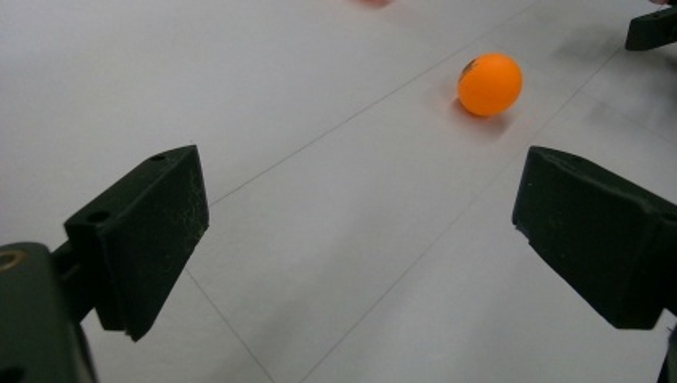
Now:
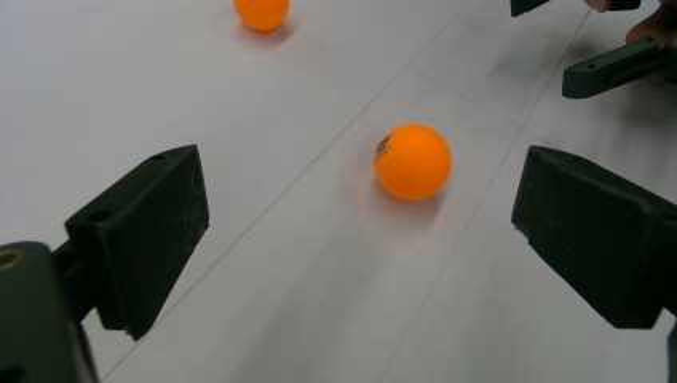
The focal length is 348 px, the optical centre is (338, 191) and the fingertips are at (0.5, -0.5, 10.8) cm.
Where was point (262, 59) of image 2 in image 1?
[366, 16]
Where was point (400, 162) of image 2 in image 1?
[482, 79]
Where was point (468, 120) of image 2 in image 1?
[531, 78]
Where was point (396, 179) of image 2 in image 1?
[476, 95]
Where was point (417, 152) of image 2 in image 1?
[497, 70]
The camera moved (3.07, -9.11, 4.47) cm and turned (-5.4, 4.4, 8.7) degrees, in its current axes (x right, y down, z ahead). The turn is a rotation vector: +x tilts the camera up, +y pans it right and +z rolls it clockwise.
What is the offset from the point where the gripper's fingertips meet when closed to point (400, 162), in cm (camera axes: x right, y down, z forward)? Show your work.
Same point in image 1: (482, 79)
Lens distortion: small
Corrected for the turn = (482, 79) rotated by (5.4, -4.4, -8.7) degrees = (435, 26)
Disparity in y = 26 − 162 = -136 px
Pixels from centre = 26 − 191 = -165 px
Depth = (focal length × move down − pixels from centre × move ahead) / disparity = (348 × (-9.11) − (-165) × 4.47) / (-136) = (-3170.28 − (-737.55)) / (-136) = -2432.73 / (-136) = 17.9 cm
Right of the camera = (x − centre x) × depth / focal length = (400 − 338) × 17.9 / 348 = 3.2 cm
Down from the camera = (y − centre y) × depth / focal length = (162 − 191) × 17.9 / 348 = -1.5 cm
Offset = (right, down, depth) − fingertips = (3.2, -1.5, 17.9) − (0.5, -0.5, 10.8) = (2.7, -1.0, 7.1) cm
Between the fingers? no
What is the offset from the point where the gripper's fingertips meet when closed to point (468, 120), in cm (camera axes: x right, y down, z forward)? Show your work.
Same point in image 1: (531, 78)
Lens distortion: small
Corrected for the turn = (531, 78) rotated by (5.4, -4.4, -8.7) degrees = (483, 19)
Disparity in y = 19 − 120 = -101 px
Pixels from centre = 19 − 191 = -172 px
Depth = (focal length × move down − pixels from centre × move ahead) / disparity = (348 × (-9.11) − (-172) × 4.47) / (-101) = (-3170.28 − (-768.84)) / (-101) = -2401.44 / (-101) = 23.8 cm
Right of the camera = (x − centre x) × depth / focal length = (468 − 338) × 23.8 / 348 = 8.9 cm
Down from the camera = (y − centre y) × depth / focal length = (120 − 191) × 23.8 / 348 = -4.9 cm
Offset = (right, down, depth) − fingertips = (8.9, -4.9, 23.8) − (0.5, -0.5, 10.8) = (8.4, -4.4, 13.0) cm
Between the fingers? no
